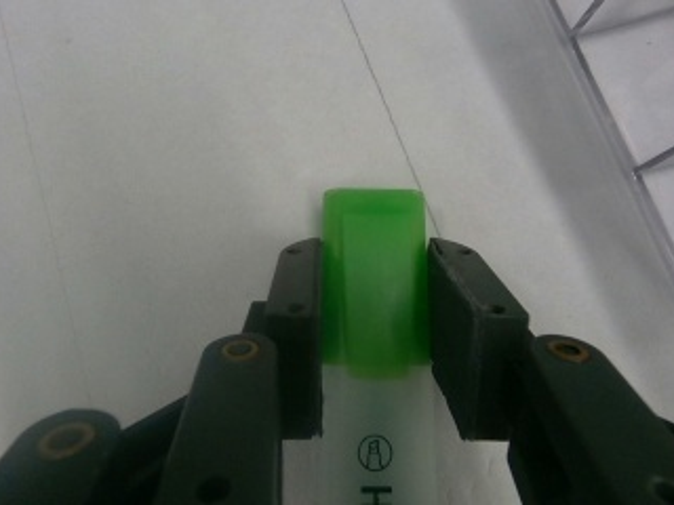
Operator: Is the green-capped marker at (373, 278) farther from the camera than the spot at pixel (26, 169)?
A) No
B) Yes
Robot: A
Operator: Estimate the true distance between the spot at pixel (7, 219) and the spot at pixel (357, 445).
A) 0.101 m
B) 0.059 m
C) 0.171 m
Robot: A
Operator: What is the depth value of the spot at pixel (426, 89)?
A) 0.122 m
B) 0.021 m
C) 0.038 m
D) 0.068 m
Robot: A
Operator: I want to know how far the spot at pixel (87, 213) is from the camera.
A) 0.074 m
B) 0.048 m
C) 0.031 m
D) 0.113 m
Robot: D
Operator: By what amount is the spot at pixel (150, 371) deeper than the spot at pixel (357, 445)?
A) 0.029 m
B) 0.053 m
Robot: A
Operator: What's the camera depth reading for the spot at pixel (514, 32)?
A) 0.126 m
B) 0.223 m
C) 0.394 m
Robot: A
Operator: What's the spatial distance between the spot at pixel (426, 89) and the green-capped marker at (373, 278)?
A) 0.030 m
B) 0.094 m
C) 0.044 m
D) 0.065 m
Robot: D
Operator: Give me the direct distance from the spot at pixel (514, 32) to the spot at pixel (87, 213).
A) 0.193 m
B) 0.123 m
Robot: B
